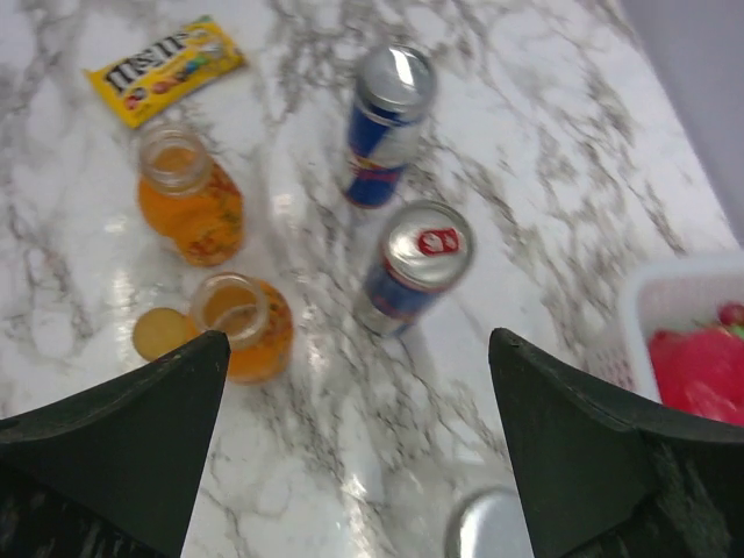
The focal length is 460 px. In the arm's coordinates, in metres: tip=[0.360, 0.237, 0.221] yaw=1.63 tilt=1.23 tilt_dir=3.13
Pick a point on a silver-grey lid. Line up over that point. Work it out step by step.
Silver-grey lid: at (486, 528)
Going straight down, the gripper lands at: (317, 401)
Offset right in the image ≈ 0.124 m
Offset up in the image ≈ -0.088 m
Image right, in the arm's axes = (cos(yaw), sin(yaw)) = (cos(1.63), sin(1.63)) = (-0.059, 0.998)
Image up, in the arm's axes = (-sin(yaw), cos(yaw)) = (-0.998, -0.059)
Move = offset right · image right + offset up · image up = 0.124 · (-0.059, 0.998) + (-0.088) · (-0.998, -0.059) = (0.081, 0.129) m
Goal = tip + move = (0.360, 0.237) + (0.081, 0.129) = (0.441, 0.366) m
Distance to move = √(0.081² + 0.129²) = 0.152 m
Lined up to begin with (within 0.02 m)? 0.152 ≥ 0.02, so no
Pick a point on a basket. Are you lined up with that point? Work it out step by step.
Basket: at (675, 295)
Going straight down, the gripper lands at: (317, 401)
Offset right in the image ≈ 0.245 m
Offset up in the image ≈ 0.067 m
Image right, in the arm's axes = (cos(yaw), sin(yaw)) = (cos(1.63), sin(1.63)) = (-0.059, 0.998)
Image up, in the arm's axes = (-sin(yaw), cos(yaw)) = (-0.998, -0.059)
Move = offset right · image right + offset up · image up = 0.245 · (-0.059, 0.998) + 0.067 · (-0.998, -0.059) = (-0.081, 0.241) m
Goal = tip + move = (0.360, 0.237) + (-0.081, 0.241) = (0.279, 0.478) m
Distance to move = √((-0.081)² + 0.241²) = 0.254 m
Lined up (within 0.02 m)? 0.254 ≥ 0.02, so no
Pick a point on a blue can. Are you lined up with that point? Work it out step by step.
Blue can: at (396, 78)
Going straight down, the gripper lands at: (317, 401)
Offset right in the image ≈ 0.032 m
Offset up in the image ≈ 0.176 m
Image right, in the arm's axes = (cos(yaw), sin(yaw)) = (cos(1.63), sin(1.63)) = (-0.059, 0.998)
Image up, in the arm's axes = (-sin(yaw), cos(yaw)) = (-0.998, -0.059)
Move = offset right · image right + offset up · image up = 0.032 · (-0.059, 0.998) + 0.176 · (-0.998, -0.059) = (-0.178, 0.022) m
Goal = tip + move = (0.360, 0.237) + (-0.178, 0.022) = (0.182, 0.259) m
Distance to move = √((-0.178)² + 0.022²) = 0.179 m
Lined up (within 0.02 m)? 0.179 ≥ 0.02, so no
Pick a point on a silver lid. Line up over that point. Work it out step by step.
Silver lid: at (427, 237)
Going straight down, the gripper lands at: (317, 401)
Offset right in the image ≈ 0.047 m
Offset up in the image ≈ 0.074 m
Image right, in the arm's axes = (cos(yaw), sin(yaw)) = (cos(1.63), sin(1.63)) = (-0.059, 0.998)
Image up, in the arm's axes = (-sin(yaw), cos(yaw)) = (-0.998, -0.059)
Move = offset right · image right + offset up · image up = 0.047 · (-0.059, 0.998) + 0.074 · (-0.998, -0.059) = (-0.077, 0.043) m
Goal = tip + move = (0.360, 0.237) + (-0.077, 0.043) = (0.283, 0.280) m
Distance to move = √((-0.077)² + 0.043²) = 0.088 m
Lined up to begin with (within 0.02 m)? 0.088 ≥ 0.02, so no
